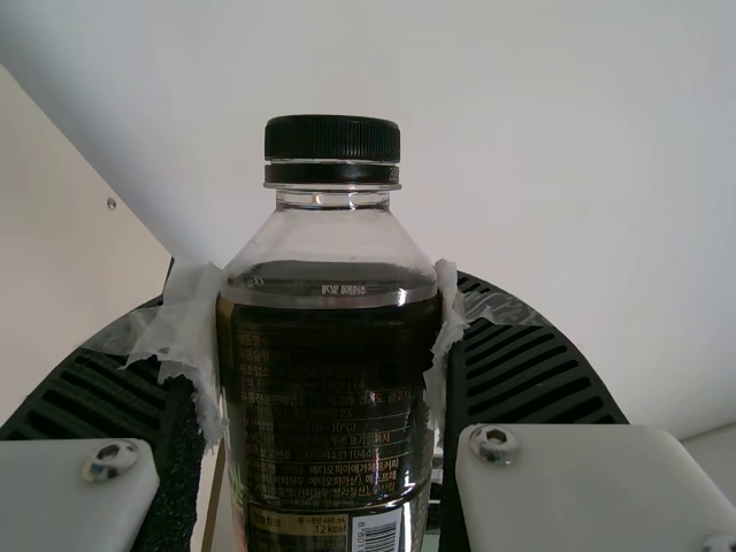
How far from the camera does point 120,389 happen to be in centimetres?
8.4

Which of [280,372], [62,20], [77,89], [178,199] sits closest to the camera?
[280,372]

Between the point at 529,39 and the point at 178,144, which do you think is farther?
the point at 178,144

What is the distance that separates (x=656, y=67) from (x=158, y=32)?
51.7 cm

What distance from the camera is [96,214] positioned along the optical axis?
0.54 m

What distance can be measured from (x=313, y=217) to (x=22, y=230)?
46.9 cm

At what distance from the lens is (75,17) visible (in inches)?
16.98

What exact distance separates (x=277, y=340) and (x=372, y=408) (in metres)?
0.03

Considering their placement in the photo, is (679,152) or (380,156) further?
(679,152)

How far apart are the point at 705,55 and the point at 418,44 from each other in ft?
0.98

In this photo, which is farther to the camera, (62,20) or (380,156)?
(62,20)

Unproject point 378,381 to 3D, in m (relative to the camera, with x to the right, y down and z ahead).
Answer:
(0.002, 0.025, 0.098)

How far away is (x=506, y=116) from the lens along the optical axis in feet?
1.69

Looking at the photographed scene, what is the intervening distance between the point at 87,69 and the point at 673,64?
0.62 metres

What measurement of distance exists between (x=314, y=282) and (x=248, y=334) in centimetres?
1.8

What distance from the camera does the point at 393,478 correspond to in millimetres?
104

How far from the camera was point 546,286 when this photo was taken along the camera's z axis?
78.4 cm

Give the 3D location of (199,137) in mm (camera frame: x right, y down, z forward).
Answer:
(-211, -164, 558)

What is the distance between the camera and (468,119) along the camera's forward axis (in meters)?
0.52

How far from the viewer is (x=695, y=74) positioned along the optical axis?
47.5 cm

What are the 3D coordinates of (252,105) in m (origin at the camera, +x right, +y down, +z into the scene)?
(-0.133, -0.188, 0.515)

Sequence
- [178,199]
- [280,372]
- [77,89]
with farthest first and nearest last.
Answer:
[178,199], [77,89], [280,372]

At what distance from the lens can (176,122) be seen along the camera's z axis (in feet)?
1.77
